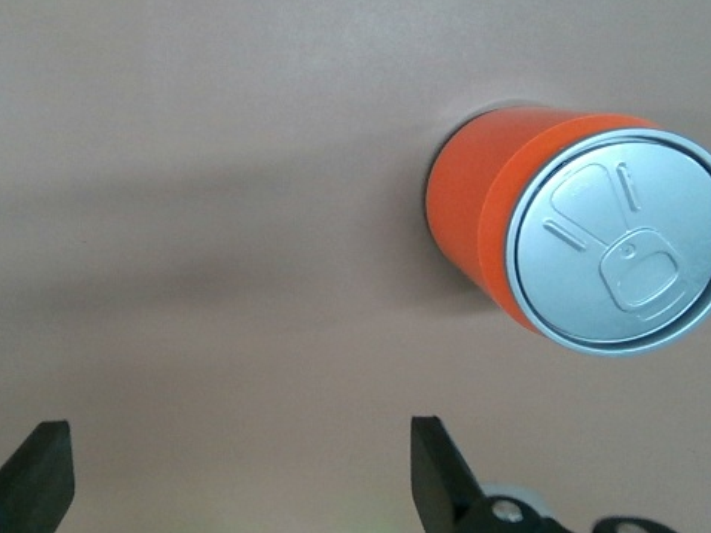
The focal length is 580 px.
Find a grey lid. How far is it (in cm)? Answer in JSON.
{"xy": [625, 235], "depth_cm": 39.7}
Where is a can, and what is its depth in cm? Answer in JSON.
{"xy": [595, 222], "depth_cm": 39.5}
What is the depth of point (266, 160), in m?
0.592
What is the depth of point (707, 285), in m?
0.409
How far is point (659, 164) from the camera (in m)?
0.386
